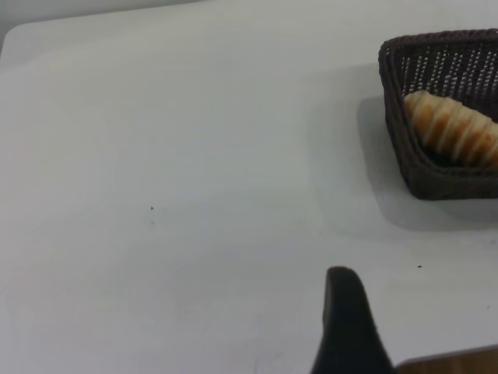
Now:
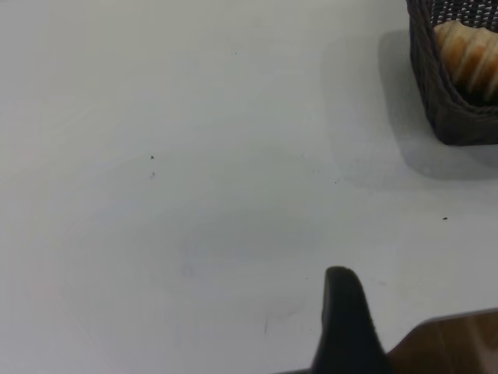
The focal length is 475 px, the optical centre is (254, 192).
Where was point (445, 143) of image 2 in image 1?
[418, 198]
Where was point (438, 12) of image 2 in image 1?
[410, 81]
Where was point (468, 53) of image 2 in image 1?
[435, 119]
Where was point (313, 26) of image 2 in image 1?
[299, 92]
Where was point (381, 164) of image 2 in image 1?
[361, 217]
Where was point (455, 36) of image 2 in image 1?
[423, 104]
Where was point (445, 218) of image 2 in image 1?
[419, 266]
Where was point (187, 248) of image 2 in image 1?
[184, 293]
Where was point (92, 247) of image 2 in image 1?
[95, 292]
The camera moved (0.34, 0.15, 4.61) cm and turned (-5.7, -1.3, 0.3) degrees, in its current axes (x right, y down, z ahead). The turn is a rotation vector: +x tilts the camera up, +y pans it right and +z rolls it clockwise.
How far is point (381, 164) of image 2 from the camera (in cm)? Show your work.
Match in image 1: (361, 217)
Lens distortion: small
Corrected for the turn = (361, 217) rotated by (5.7, 1.3, -0.3) degrees = (372, 169)
Parallax in x = 372 - 381 = -9 px, too small to triangulate
Estimated depth ≈ 48.7 cm
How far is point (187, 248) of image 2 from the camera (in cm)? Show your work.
Match in image 1: (184, 293)
Lens distortion: small
Corrected for the turn = (184, 293) rotated by (5.7, 1.3, -0.3) degrees = (196, 245)
Parallax in x = 196 - 187 = 9 px, too small to triangulate
Estimated depth ≈ 46.0 cm
